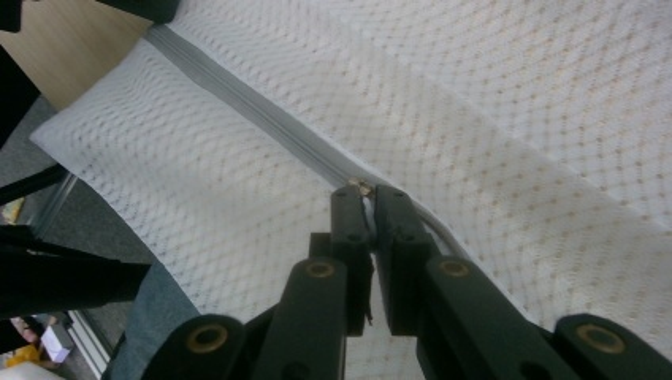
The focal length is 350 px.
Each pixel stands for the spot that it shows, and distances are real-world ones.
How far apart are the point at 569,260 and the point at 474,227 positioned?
0.036 metres

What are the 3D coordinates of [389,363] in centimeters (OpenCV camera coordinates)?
(2.1, 6.7, 13.3)

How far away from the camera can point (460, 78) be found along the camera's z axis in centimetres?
14.8

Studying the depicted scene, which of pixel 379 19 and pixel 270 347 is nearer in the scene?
pixel 270 347

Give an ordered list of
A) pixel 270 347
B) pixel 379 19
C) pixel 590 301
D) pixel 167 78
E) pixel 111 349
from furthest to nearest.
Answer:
pixel 111 349, pixel 167 78, pixel 379 19, pixel 590 301, pixel 270 347

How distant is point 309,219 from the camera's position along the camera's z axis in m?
0.162

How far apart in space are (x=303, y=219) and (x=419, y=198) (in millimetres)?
54

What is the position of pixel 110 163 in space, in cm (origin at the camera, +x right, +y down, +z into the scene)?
(-12.6, -1.4, 19.2)

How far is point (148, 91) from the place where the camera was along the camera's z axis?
199 millimetres

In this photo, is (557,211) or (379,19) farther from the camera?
(379,19)

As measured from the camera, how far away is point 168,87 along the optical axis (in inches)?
7.73

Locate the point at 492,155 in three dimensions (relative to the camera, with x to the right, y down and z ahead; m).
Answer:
(0.064, -0.014, 0.141)

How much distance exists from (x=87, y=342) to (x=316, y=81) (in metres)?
1.292

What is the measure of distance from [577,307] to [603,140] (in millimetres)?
64

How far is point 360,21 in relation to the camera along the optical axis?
16.4 centimetres

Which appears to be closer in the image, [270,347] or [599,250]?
[270,347]

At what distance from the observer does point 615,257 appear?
0.405 feet

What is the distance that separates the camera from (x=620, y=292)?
0.122 m

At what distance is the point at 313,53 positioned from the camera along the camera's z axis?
0.171 meters

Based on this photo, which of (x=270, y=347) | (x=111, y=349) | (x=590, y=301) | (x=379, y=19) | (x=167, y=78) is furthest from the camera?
(x=111, y=349)

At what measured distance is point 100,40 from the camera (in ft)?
0.743

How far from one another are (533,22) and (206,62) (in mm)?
161

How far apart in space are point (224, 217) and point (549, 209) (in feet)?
0.475
